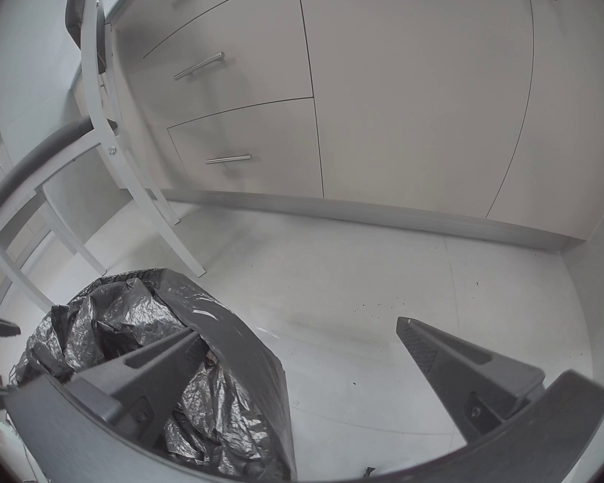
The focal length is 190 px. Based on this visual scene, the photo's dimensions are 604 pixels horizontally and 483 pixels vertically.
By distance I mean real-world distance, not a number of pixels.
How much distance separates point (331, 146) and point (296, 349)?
0.391 metres

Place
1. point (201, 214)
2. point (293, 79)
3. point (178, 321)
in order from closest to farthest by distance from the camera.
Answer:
point (178, 321), point (293, 79), point (201, 214)

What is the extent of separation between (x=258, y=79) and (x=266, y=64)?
0.034 m

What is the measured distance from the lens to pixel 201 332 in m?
0.075

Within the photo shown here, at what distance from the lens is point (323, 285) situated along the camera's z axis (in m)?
0.412

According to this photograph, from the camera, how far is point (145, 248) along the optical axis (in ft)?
1.939

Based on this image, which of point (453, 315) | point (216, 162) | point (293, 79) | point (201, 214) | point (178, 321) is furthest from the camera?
point (201, 214)

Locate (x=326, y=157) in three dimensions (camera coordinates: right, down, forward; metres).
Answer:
(0.051, -0.170, 0.363)

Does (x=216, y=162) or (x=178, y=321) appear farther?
(x=216, y=162)

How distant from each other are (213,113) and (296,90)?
0.703ft

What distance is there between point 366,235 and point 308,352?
1.065ft

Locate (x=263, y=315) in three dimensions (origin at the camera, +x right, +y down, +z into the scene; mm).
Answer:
(-80, 155, 382)

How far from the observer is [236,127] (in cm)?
37.2

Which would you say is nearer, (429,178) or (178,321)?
(178,321)

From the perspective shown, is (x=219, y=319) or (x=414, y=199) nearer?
(x=219, y=319)

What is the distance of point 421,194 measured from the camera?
34.3 cm

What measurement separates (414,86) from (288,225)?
45.9 cm

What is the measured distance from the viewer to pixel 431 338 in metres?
0.066

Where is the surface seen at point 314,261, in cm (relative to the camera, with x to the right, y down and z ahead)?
(3.2, 5.0, 46.1)

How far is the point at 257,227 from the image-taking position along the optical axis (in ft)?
1.907

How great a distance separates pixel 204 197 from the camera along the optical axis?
0.707 m

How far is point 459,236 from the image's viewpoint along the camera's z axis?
1.428ft

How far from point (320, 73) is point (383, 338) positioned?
47.9 centimetres
